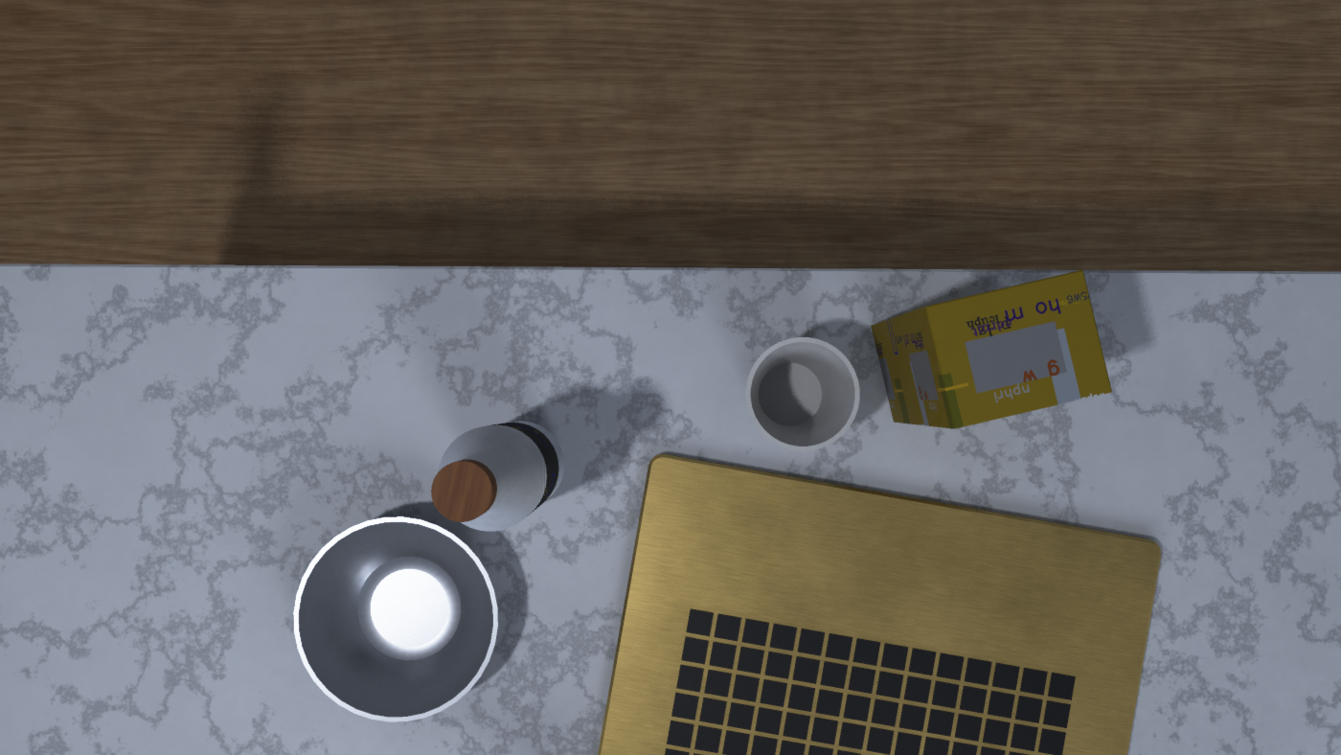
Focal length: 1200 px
Say the depth of the box at column 992, row 354. Round it. Reply in plain English.
I'd estimate 64 cm.
Say the depth of the cup at column 803, row 394. Round it. Reply in plain English.
I'd estimate 82 cm.
Say the depth of the spot at pixel column 307, row 452. Round it. Reply in plain English.
I'd estimate 82 cm.
Say the depth of the bowl at column 396, row 619. Round it. Reply in plain English.
I'd estimate 81 cm.
Say the depth of the bottle at column 497, row 475. Round it. Reply in plain English.
I'd estimate 62 cm.
Say the depth of the spot at pixel column 644, row 490. Round it. Reply in plain English.
I'd estimate 81 cm.
What's the depth to the spot at pixel column 901, row 473? Round it. Reply in plain English.
Looks like 82 cm.
Tell me how far into the scene the spot at pixel column 812, row 509 sits, measured from the camera. Round it. Reply in plain English.
81 cm or so.
